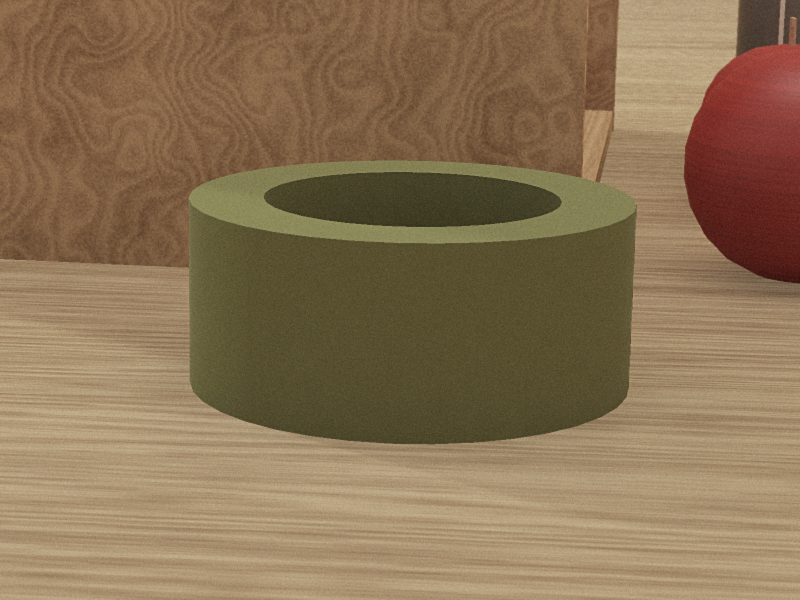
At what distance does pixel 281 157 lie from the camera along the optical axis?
2.151 feet

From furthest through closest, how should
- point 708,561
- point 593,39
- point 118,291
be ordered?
point 593,39 → point 118,291 → point 708,561

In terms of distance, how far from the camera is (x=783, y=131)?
2.042ft

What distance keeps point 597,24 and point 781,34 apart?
0.145m

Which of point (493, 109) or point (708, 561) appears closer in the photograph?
point (708, 561)

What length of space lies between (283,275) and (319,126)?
0.172 metres

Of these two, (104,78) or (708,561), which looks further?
(104,78)

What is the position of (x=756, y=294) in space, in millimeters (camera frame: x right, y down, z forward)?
(110, -2, 645)

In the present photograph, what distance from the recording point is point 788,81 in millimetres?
630

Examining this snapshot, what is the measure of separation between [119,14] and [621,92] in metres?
0.492

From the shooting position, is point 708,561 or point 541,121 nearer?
point 708,561

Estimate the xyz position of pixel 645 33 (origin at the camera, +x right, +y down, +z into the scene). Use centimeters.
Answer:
(16.4, -17.8, 139.1)

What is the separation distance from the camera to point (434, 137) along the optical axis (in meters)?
0.648

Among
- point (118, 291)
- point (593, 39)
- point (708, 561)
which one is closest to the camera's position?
point (708, 561)

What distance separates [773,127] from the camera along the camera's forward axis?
62.4cm

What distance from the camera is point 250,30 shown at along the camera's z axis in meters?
0.648

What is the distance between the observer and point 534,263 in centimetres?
48.5

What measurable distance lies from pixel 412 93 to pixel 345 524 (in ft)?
0.789

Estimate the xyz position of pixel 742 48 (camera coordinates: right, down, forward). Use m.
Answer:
(0.139, -0.102, 0.847)

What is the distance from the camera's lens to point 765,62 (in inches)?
25.36

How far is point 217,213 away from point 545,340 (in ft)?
0.281

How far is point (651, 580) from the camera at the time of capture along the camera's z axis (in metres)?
0.404

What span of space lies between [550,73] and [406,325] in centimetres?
18.0
